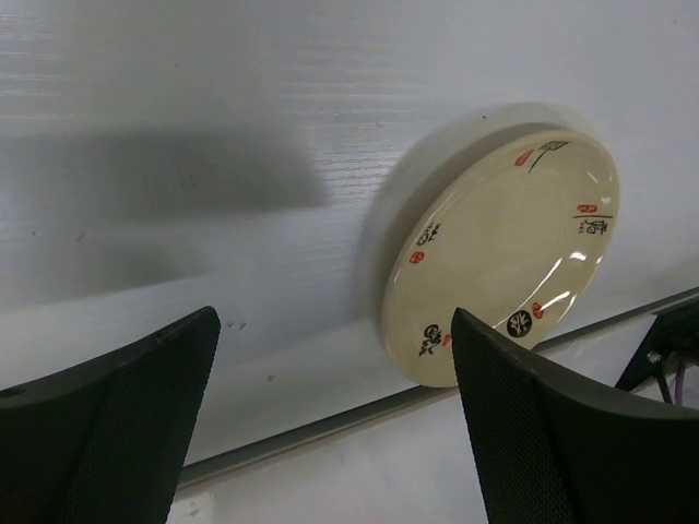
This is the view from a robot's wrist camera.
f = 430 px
[INFO] the cream plate @ [510, 242] left/right of gripper: right
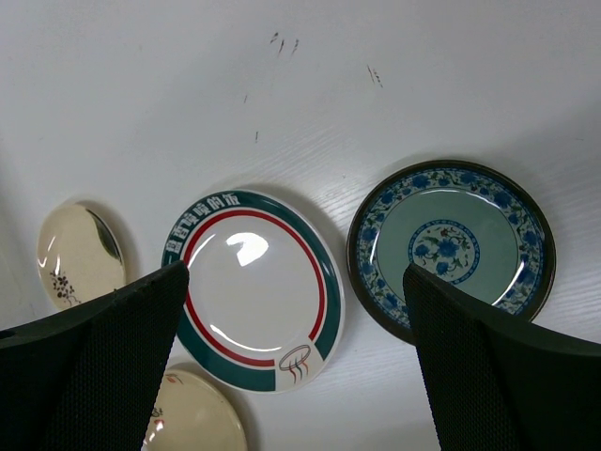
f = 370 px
[INFO] the cream plate @ [192, 418] left/right of gripper: left
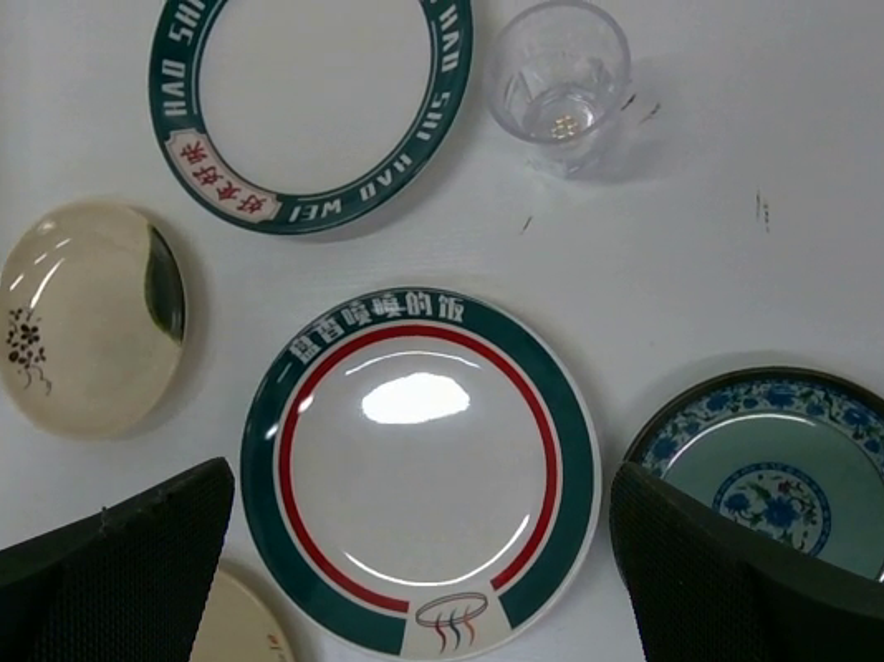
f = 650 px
[INFO] the cream plate @ [90, 307] left/right of gripper: left
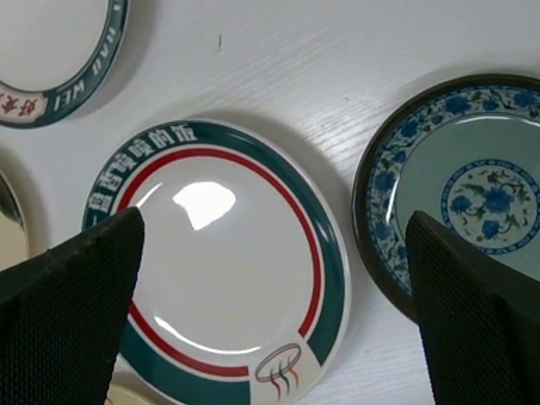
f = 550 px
[INFO] the teal plate @ [504, 157] left/right of gripper: right
